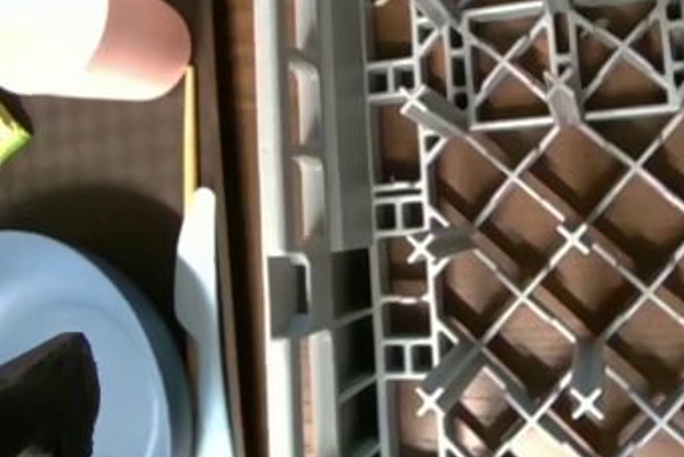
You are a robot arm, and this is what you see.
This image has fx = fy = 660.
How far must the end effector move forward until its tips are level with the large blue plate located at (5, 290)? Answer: 9.0 inches.
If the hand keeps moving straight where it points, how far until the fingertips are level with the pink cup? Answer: 8.9 inches.
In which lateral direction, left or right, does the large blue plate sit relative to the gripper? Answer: Left.
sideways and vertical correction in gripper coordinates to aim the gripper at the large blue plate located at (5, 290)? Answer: Left 9.2 inches / down 6.3 inches.
